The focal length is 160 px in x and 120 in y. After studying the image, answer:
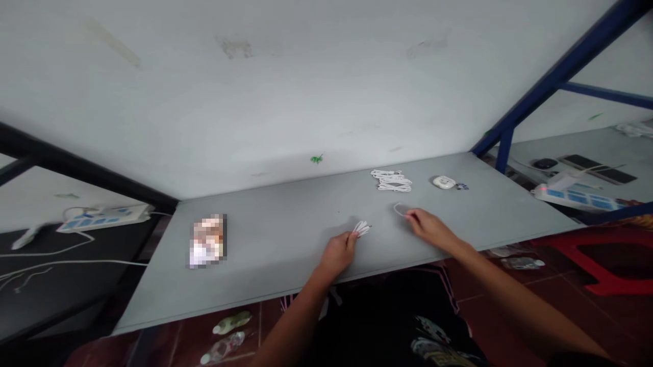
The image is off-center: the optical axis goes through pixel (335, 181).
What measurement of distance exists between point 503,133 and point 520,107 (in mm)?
102

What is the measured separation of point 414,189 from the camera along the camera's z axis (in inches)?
32.26

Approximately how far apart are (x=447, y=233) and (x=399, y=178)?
265mm

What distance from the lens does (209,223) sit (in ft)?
1.558

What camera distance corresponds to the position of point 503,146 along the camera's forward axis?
22.16 inches

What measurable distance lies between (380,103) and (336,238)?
52.5 cm

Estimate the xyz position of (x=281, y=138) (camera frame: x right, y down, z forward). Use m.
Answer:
(-0.161, -0.169, 0.484)

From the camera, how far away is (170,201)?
0.548m

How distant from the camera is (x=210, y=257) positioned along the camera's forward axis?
16.89 inches

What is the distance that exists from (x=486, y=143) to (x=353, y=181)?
524 mm

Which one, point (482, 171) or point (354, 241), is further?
point (482, 171)

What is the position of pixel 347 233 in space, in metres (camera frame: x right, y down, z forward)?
(0.027, 0.163, 0.383)

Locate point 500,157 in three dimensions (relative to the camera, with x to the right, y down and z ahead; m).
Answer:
(0.583, -0.113, 0.578)

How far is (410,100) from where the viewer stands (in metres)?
0.512

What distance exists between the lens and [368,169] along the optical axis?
58.8cm

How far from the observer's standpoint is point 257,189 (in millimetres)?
533

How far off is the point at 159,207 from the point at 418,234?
80.8 cm

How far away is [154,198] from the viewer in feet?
1.708

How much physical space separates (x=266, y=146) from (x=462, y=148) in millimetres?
690

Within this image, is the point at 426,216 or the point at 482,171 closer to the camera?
the point at 426,216
